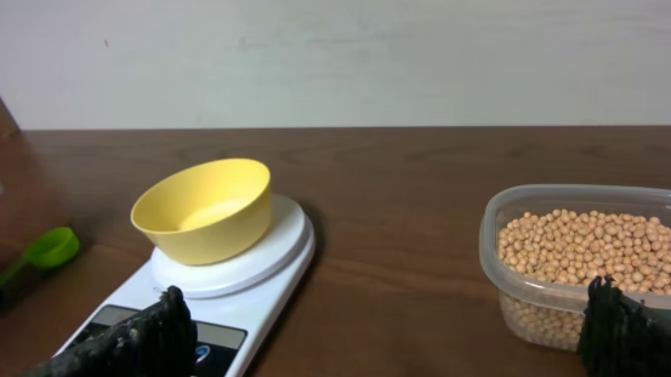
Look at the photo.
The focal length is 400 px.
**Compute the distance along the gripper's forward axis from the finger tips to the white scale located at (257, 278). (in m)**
about 0.182 meters

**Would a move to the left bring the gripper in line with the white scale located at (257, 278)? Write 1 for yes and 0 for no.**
1

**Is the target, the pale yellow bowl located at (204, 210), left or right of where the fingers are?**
left

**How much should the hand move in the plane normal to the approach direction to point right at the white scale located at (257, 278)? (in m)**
0.099 meters left and 0.122 meters down

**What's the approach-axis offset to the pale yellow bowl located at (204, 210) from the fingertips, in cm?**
about 26.7 centimeters

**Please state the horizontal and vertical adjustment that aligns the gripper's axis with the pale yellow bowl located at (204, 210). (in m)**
0.174 meters left and 0.106 meters down

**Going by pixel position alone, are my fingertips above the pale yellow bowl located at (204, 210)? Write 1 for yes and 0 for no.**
0

